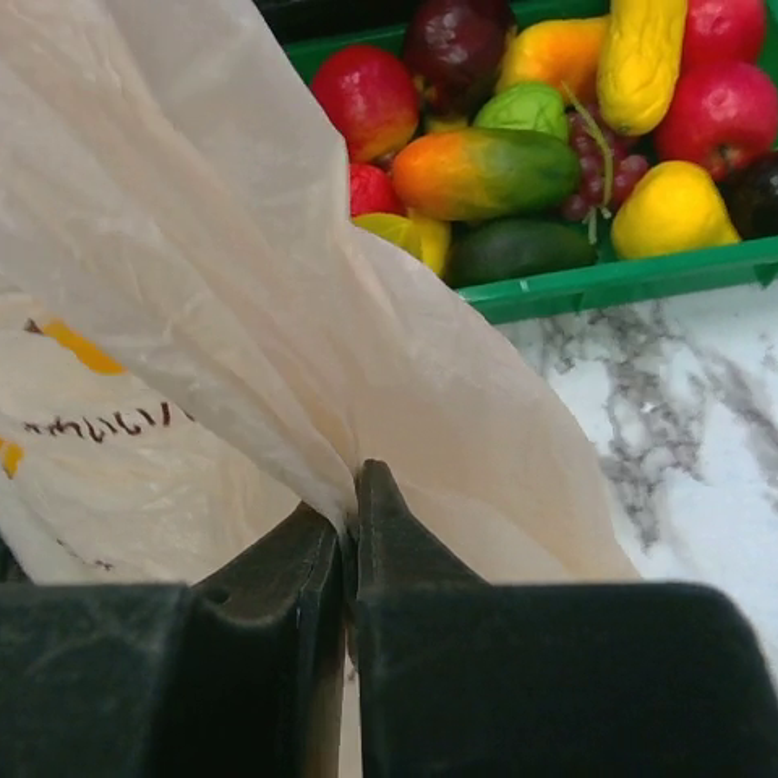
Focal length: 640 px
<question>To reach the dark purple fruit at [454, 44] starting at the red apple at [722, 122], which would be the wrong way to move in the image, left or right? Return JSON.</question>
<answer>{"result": "right"}</answer>
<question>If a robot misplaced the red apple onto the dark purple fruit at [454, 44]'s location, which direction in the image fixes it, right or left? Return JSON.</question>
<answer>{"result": "right"}</answer>
